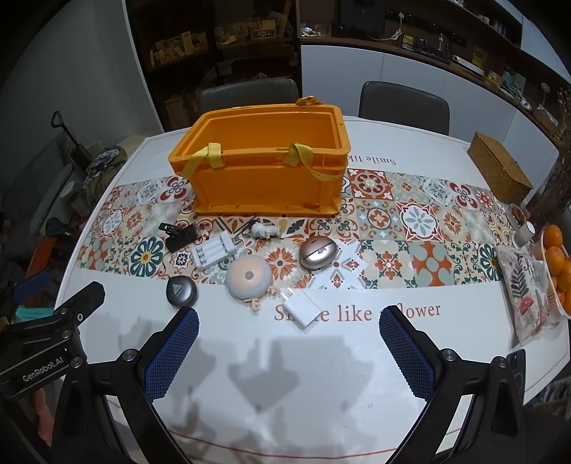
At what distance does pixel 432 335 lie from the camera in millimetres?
274

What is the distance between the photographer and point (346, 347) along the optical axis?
0.927 ft

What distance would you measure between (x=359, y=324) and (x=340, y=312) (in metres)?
0.04

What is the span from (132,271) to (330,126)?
501mm

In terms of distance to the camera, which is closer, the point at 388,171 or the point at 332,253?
the point at 332,253

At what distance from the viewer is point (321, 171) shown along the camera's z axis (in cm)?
31.0

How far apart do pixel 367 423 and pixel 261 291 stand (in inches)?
9.98

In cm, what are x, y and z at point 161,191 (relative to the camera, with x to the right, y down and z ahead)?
(-32.5, -13.9, 48.3)

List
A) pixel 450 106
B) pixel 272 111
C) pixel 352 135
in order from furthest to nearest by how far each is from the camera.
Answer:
pixel 450 106 → pixel 352 135 → pixel 272 111

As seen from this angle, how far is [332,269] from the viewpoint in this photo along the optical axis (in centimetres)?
34.8

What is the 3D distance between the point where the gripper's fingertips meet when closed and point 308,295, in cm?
20.4

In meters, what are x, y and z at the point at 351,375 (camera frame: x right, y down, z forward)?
(0.087, 0.180, 0.260)

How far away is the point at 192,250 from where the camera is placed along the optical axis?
36.1 cm

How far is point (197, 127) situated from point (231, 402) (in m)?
0.49

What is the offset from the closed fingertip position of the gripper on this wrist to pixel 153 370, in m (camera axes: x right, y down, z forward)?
(-0.054, 0.012, -0.065)

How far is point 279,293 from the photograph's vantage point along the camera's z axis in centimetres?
33.2

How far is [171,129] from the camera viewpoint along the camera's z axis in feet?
3.67

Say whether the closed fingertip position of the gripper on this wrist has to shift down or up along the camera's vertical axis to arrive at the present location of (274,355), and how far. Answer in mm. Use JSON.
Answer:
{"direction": "down", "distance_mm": 117}

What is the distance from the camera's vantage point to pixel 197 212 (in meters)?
0.41

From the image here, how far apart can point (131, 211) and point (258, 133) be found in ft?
1.22

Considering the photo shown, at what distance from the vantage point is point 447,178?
466 mm

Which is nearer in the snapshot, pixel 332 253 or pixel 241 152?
pixel 241 152

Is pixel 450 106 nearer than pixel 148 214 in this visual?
No

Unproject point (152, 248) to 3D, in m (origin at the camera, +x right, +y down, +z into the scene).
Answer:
(-0.277, 0.005, 0.389)

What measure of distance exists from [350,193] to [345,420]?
0.41m

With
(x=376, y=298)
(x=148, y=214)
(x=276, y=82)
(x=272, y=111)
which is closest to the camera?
(x=376, y=298)

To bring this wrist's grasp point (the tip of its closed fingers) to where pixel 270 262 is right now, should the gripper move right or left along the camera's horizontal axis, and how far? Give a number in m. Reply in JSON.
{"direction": "left", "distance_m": 0.031}
